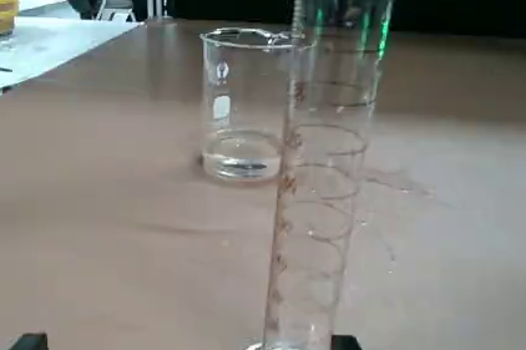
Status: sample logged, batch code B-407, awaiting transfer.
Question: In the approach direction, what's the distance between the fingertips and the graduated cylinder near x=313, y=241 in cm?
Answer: To be level with the graduated cylinder near x=313, y=241, the gripper must still advance 2.3cm.

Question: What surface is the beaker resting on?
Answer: The beaker is resting on a brown tabletop.

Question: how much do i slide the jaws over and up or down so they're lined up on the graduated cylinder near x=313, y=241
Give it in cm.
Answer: To point right at the graduated cylinder near x=313, y=241, I need to shift 4.2cm to the right and 2.8cm up.

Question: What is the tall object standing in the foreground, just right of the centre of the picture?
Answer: It is a clear graduated cylinder with ring markings.

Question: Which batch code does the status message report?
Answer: B-407

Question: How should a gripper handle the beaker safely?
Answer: Grip its sides gently and keep it upright, since it looks like fragile glass and holds some clear liquid.

